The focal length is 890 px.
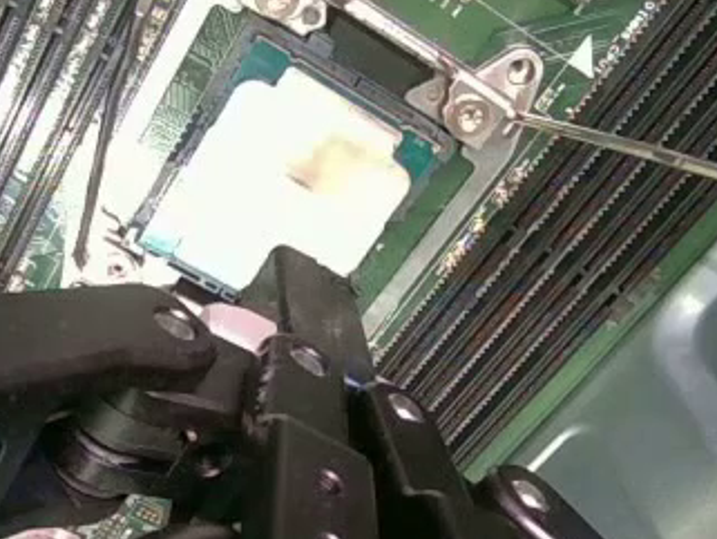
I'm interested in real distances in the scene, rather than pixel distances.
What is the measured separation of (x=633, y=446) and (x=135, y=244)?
4.82 inches

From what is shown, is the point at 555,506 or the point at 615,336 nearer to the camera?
the point at 555,506

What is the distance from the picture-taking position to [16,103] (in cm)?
18.5

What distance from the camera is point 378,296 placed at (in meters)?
0.214

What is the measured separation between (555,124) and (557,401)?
81 mm

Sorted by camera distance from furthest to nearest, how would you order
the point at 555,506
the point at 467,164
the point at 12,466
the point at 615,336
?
the point at 615,336
the point at 467,164
the point at 555,506
the point at 12,466

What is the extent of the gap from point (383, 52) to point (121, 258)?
0.073m

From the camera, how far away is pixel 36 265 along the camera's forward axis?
8.03 inches

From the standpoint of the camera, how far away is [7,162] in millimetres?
191

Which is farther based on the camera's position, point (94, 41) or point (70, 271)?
point (70, 271)

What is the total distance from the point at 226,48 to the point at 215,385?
94mm

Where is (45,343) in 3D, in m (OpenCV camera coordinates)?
(-0.034, 0.008, 0.091)

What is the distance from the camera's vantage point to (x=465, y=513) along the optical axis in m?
0.102

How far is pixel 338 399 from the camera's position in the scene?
0.121 m

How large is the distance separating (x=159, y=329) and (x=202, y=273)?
0.096 metres

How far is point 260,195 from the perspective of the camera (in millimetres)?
193

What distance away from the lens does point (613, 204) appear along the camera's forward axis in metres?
0.210

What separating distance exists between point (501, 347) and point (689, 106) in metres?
0.067

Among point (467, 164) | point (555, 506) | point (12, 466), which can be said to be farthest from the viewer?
point (467, 164)

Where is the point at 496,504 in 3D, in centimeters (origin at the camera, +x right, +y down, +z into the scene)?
(1.8, 3.1, 11.7)

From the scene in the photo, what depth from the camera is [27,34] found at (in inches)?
7.06

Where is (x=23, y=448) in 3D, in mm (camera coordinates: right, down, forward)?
(-38, 20, 95)

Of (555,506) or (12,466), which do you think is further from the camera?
(555,506)
